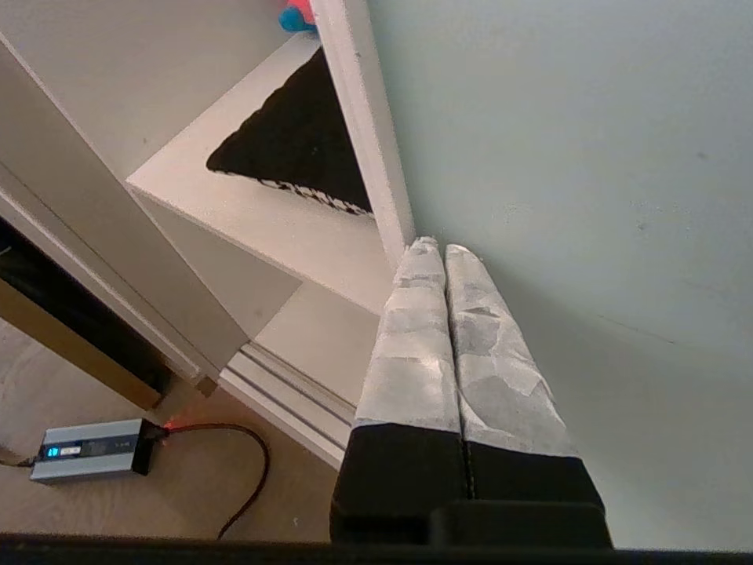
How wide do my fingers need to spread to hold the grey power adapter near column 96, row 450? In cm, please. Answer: approximately 10.7cm
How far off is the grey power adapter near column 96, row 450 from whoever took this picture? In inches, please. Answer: approximately 38.8in
